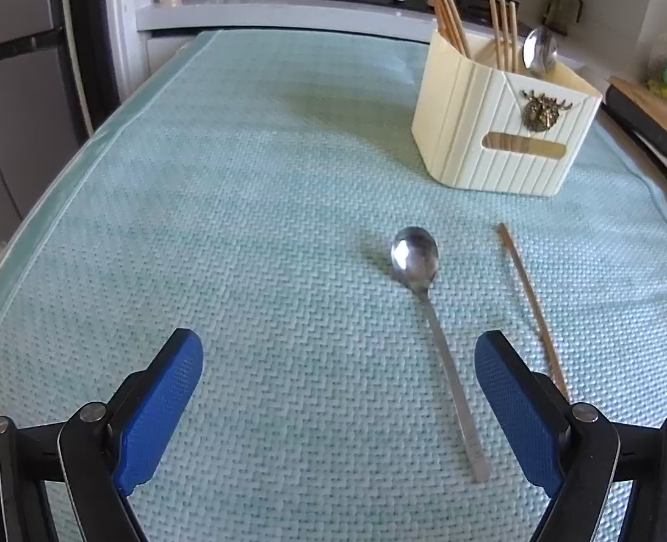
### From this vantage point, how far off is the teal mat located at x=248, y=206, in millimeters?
298 mm

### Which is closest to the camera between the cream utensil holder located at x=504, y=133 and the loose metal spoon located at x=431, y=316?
the loose metal spoon

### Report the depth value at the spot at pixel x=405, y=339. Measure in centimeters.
23.2 cm

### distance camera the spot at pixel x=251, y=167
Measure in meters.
0.333 m

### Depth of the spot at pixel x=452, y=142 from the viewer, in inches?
12.0 in

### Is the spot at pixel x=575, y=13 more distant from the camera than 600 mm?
yes

